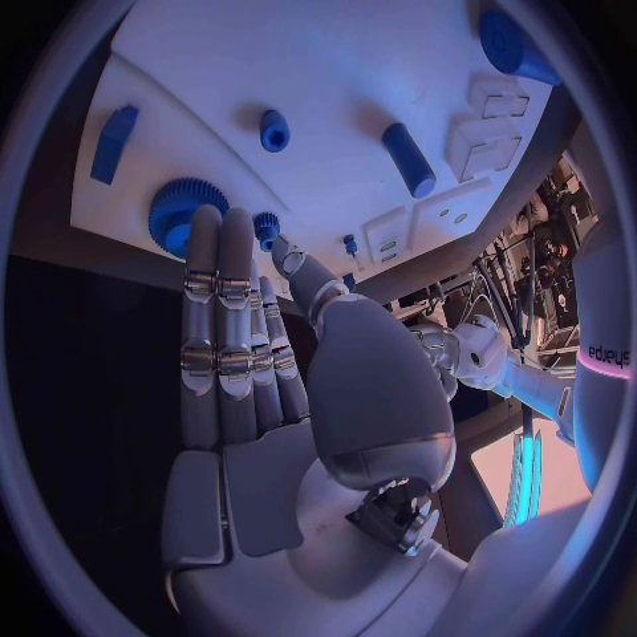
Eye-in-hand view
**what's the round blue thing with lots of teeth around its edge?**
a gear

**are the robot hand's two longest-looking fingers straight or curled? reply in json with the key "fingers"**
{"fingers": "straight"}

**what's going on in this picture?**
a grey robot hand is reaching toward a white board with blue gears and other blue parts on it, with another robot arm and some clutter in the background.

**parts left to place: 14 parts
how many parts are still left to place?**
14 parts

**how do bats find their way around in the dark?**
most bats use echolocation, making sounds and listening for the echoes.

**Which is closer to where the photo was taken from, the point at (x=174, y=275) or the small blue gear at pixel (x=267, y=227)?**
The small blue gear at pixel (x=267, y=227)

